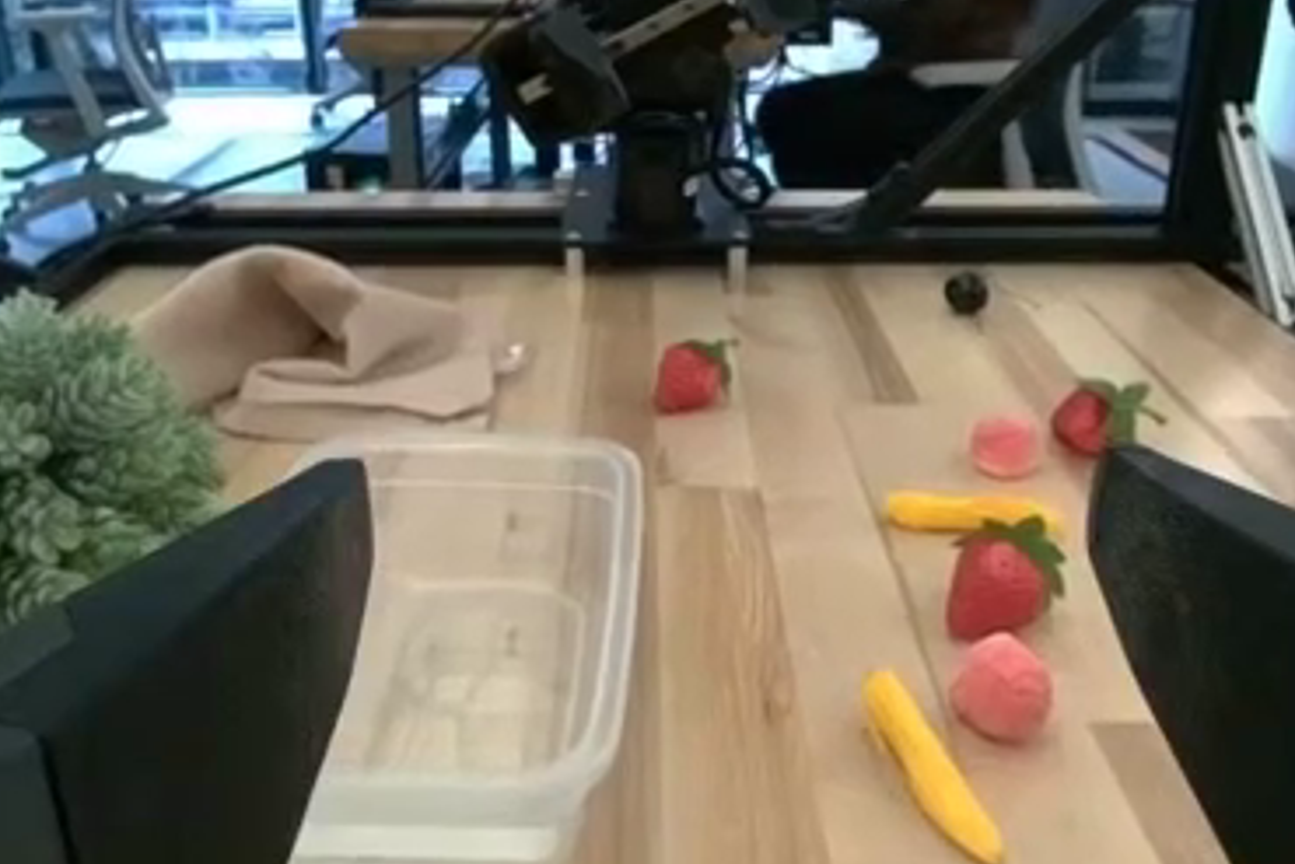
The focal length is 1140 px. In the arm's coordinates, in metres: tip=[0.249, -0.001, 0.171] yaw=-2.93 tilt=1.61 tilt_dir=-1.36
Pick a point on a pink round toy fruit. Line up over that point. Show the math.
Pink round toy fruit: pixel (1002, 690)
Going straight down, the gripper lands: below the picture
Error right in the picture ~ 0.102 m
Error up in the picture ~ 0.186 m
Picture right, in the arm's axes = (cos(yaw), sin(yaw)) = (cos(-2.93), sin(-2.93)) = (-0.978, -0.210)
Picture up, in the arm's axes = (-sin(yaw), cos(yaw)) = (0.210, -0.978)
Move = error right * picture right + error up * picture up = 0.102 * (-0.978, -0.210) + 0.186 * (0.210, -0.978) = (-0.061, -0.203) m
Goal = tip + move = (0.249, -0.001) + (-0.061, -0.203) = (0.188, -0.204) m
Length of the move = sqrt((-0.061)**2 + (-0.203)**2) = 0.212 m
Lined up before moving (within 0.02 m)? 0.212 >= 0.02, so no
